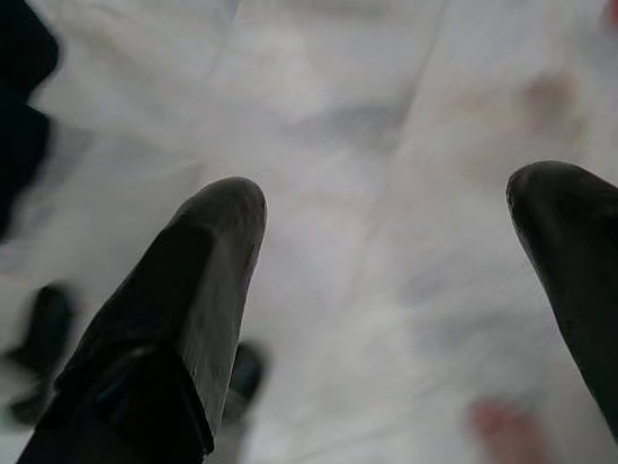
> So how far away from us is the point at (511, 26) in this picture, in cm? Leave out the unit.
74.0
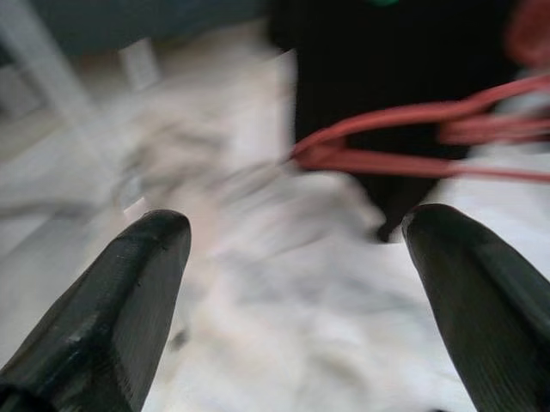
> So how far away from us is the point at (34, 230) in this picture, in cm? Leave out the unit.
89.5
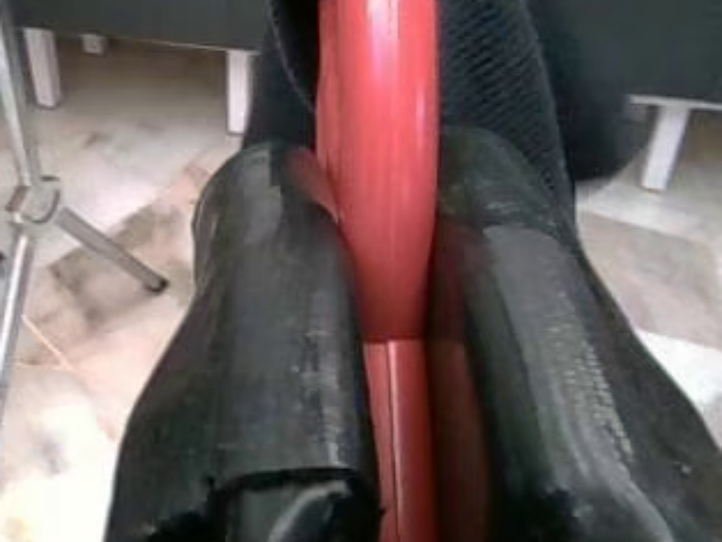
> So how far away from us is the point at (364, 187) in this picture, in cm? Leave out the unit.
7.9
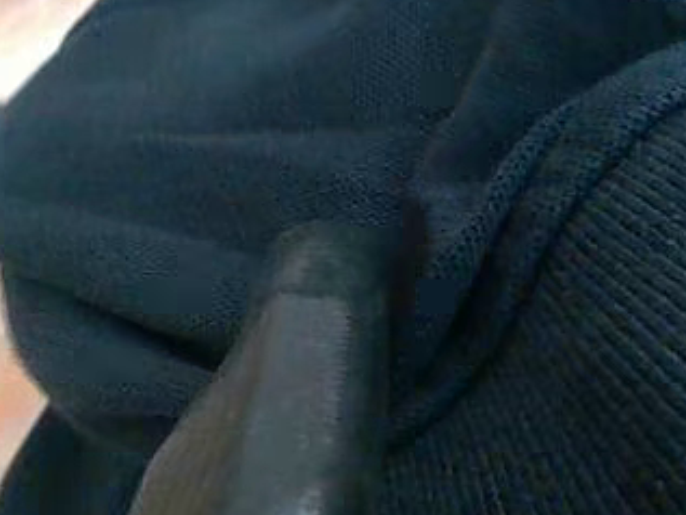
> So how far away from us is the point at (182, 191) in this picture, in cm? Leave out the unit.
12.8
